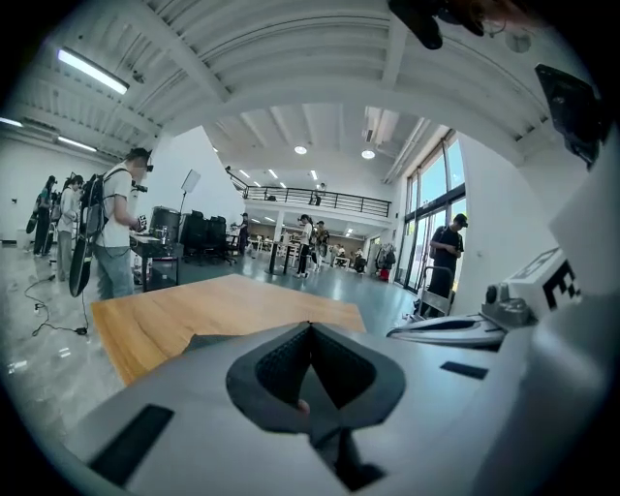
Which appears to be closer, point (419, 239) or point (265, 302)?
point (265, 302)

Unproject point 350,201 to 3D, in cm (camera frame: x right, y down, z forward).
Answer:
(192.6, -222.3, 638.4)

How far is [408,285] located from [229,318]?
513.3 cm

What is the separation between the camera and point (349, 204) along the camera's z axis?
639.6 centimetres

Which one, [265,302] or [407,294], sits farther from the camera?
[407,294]

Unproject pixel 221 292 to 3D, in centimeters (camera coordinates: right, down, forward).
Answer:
(-51.5, 25.5, 77.3)

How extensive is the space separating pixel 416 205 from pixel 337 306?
16.853ft

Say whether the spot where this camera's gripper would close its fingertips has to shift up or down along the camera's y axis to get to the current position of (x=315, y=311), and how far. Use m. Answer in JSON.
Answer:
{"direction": "down", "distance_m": 0.305}

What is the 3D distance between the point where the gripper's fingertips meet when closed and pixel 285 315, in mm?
658

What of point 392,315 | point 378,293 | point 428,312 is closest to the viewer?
point 428,312

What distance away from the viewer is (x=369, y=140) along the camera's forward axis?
403.8 cm

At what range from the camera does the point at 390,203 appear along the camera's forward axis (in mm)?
6037

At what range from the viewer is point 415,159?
3.81 metres

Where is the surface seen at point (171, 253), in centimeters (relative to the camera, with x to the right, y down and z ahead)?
(-155.0, 4.7, 130.2)

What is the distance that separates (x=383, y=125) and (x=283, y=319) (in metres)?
6.08

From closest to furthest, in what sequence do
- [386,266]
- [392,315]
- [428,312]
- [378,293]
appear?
[428,312], [392,315], [378,293], [386,266]

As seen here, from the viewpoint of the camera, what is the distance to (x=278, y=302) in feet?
2.71

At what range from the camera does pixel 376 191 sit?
20.233ft

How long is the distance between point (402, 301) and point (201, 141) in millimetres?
6323

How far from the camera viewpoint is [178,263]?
4.721 feet

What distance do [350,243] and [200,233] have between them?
5.84 metres

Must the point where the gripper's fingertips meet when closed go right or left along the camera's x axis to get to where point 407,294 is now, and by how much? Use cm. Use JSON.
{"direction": "right", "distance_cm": 278.5}

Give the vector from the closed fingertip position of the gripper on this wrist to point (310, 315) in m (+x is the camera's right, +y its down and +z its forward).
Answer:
(0.004, 0.302, 0.631)

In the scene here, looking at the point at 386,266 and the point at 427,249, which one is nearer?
the point at 427,249

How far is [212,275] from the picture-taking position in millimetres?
2410

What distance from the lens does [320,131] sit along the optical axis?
505.6 centimetres

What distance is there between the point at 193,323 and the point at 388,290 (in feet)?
14.71
